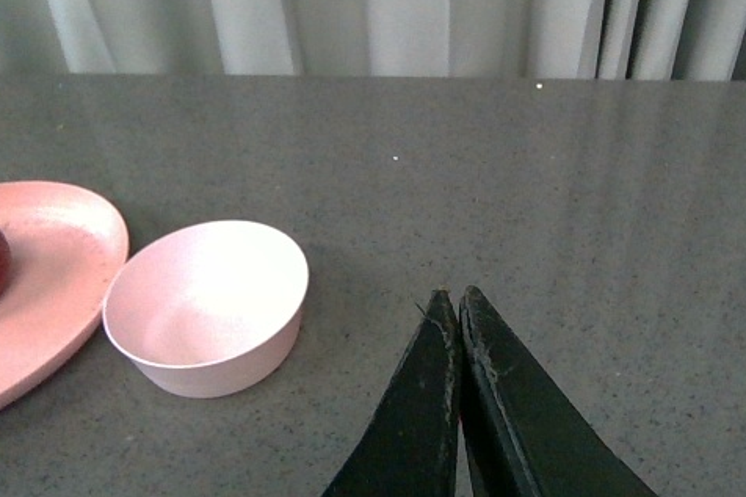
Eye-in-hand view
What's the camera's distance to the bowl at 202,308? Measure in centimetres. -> 41.0 cm
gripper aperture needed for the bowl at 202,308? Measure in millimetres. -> 118 mm
